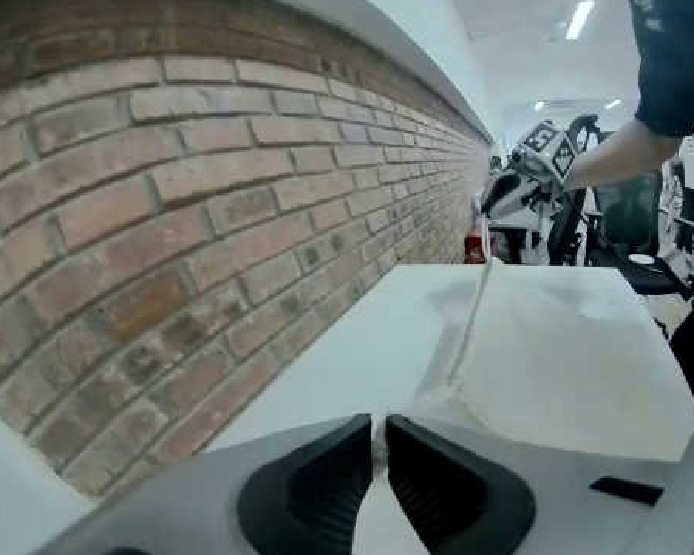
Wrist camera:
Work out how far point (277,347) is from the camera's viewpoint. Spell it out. three hundred ninety millimetres
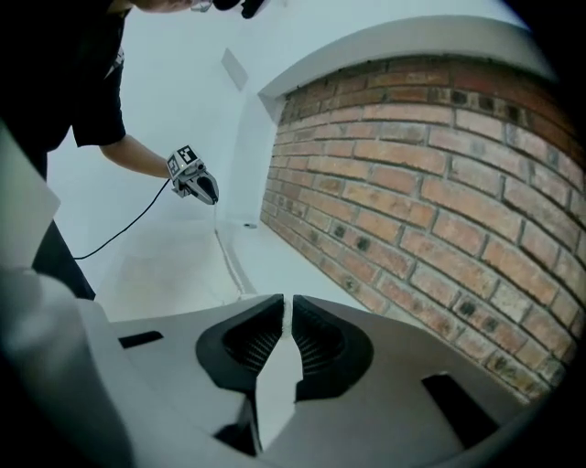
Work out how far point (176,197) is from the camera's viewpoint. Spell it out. five hundred sixty-nine millimetres
